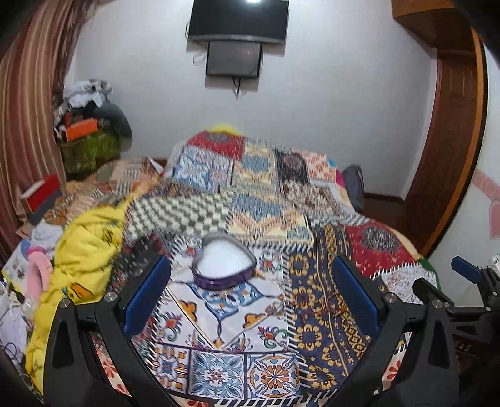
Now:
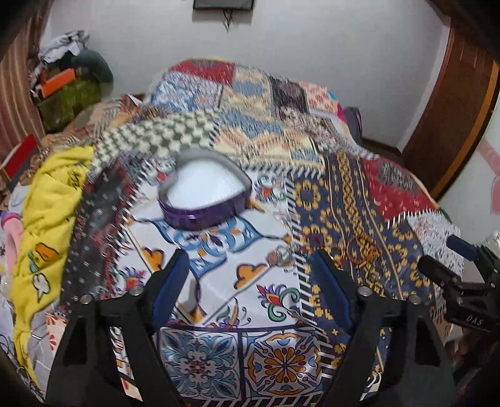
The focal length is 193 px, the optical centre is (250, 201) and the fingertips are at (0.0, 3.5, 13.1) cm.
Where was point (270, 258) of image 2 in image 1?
[268, 309]
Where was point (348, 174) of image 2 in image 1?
[334, 245]
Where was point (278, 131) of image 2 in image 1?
[278, 214]
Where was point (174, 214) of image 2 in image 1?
[202, 279]
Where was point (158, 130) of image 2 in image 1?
[185, 212]
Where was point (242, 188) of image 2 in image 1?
[250, 263]
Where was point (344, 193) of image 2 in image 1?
[329, 261]
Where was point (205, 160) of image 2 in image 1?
[223, 241]
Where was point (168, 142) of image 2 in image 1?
[194, 223]
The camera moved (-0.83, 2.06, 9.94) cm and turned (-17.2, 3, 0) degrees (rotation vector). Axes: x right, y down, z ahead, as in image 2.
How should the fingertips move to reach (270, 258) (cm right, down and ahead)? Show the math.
In image 1: (268, 309)
Lens distortion: too large to triangulate
Depth ≈ 18.9 cm
Right of the camera = (x - centre x) × depth / focal length = (270 - 250) × 18.9 / 193 = 2.0 cm
Down from the camera = (y - centre y) × depth / focal length = (258 - 201) × 18.9 / 193 = 5.6 cm
From the fingertips = (right, down, depth) - fingertips = (2.0, 5.6, 18.9) - (0.0, 3.5, 13.1) = (2.0, 2.1, 5.8) cm
Between the fingers? no
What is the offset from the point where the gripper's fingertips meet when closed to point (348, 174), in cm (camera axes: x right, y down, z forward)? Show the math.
In image 1: (334, 245)
Lens distortion: too large to triangulate
Depth ≈ 28.5 cm
Right of the camera ≈ 16.1 cm
Down from the camera ≈ -4.4 cm
From the fingertips = (right, down, depth) - fingertips = (16.1, -4.4, 28.5) - (0.0, 3.5, 13.1) = (16.1, -7.9, 15.4) cm
Between the fingers? no
